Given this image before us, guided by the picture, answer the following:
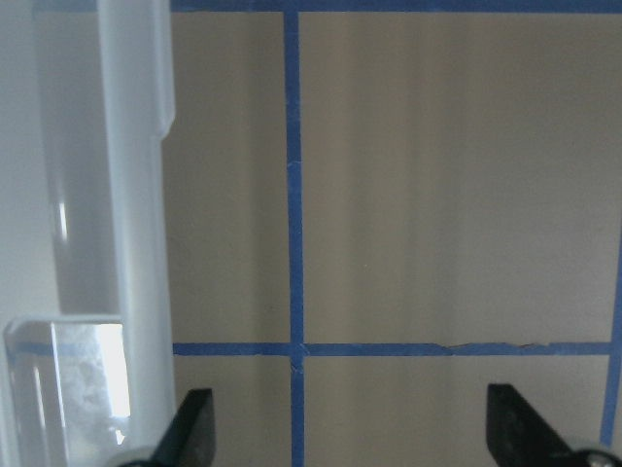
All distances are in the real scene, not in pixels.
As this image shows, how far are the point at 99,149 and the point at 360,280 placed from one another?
0.20 m

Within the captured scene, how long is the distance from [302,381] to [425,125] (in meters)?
0.21

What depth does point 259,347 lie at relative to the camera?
33.6 cm

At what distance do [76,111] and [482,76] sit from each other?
0.902 feet

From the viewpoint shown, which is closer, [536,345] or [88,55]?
[88,55]

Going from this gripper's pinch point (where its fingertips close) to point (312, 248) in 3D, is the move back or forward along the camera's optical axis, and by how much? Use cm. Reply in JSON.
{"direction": "forward", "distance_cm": 16.3}

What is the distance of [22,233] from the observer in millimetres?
321

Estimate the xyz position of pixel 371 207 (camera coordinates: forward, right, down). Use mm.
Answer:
(318, 41, -18)

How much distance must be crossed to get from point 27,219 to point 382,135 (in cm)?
25.6

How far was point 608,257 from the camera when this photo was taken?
1.067ft

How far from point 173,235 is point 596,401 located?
0.34 metres

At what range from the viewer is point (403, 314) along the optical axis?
1.091ft

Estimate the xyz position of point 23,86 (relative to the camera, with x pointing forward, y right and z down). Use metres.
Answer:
(0.303, -0.195, -0.099)

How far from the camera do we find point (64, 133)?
12.15 inches

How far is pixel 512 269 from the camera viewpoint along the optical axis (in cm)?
32.7

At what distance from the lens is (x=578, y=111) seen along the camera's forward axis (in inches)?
12.09

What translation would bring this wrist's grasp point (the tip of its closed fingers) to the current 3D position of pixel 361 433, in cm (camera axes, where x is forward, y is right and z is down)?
(18.9, 2.5, 9.7)

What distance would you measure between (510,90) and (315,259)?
0.576ft

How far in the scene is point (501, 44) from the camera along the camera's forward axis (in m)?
0.30

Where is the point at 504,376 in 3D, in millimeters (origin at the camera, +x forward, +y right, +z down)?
(342, 145, 108)

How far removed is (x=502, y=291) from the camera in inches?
12.98

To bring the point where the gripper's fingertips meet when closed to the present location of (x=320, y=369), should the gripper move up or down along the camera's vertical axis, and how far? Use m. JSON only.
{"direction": "down", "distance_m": 0.044}

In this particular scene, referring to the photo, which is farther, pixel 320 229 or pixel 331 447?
pixel 331 447

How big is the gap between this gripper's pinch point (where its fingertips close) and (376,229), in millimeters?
175

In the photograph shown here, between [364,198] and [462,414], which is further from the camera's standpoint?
[462,414]
